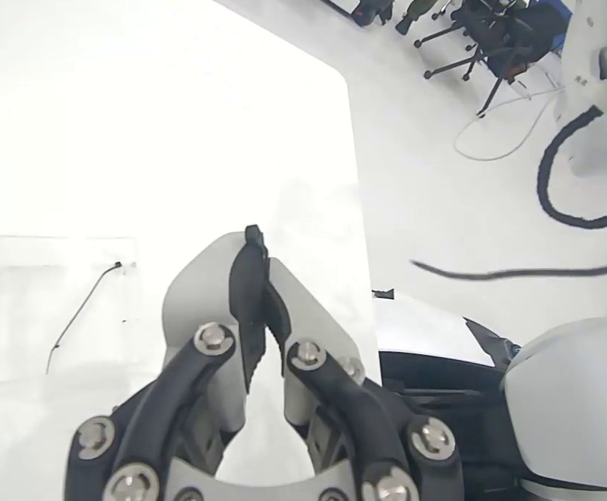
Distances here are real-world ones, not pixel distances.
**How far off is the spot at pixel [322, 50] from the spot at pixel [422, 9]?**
roughly 1.099 metres

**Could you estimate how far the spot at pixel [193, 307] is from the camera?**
roughly 0.097 metres

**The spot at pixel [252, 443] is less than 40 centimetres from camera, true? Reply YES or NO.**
YES

